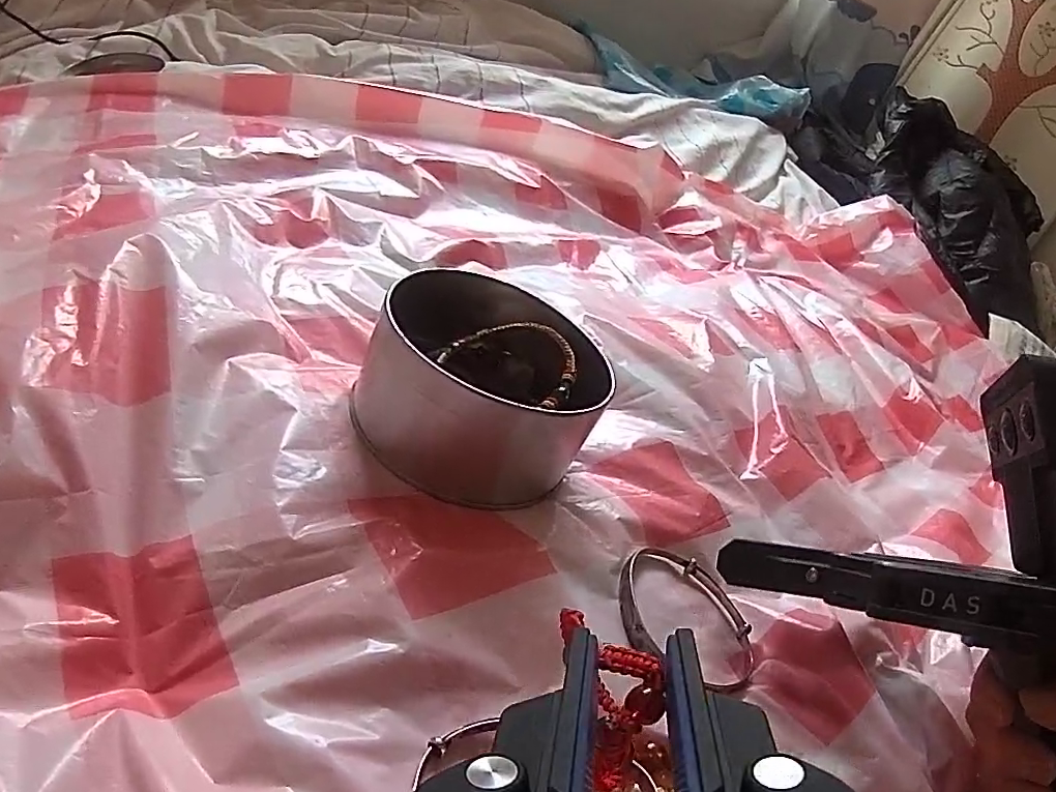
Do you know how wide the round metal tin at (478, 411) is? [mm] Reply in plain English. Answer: From the image, the width of the round metal tin at (478, 411) is estimated at 89 mm.
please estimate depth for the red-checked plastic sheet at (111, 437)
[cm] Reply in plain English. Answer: The estimated depth of the red-checked plastic sheet at (111, 437) from the camera is 15.8 cm.
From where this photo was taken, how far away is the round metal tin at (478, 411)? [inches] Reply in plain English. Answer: The round metal tin at (478, 411) is at a depth of 8.3 in.
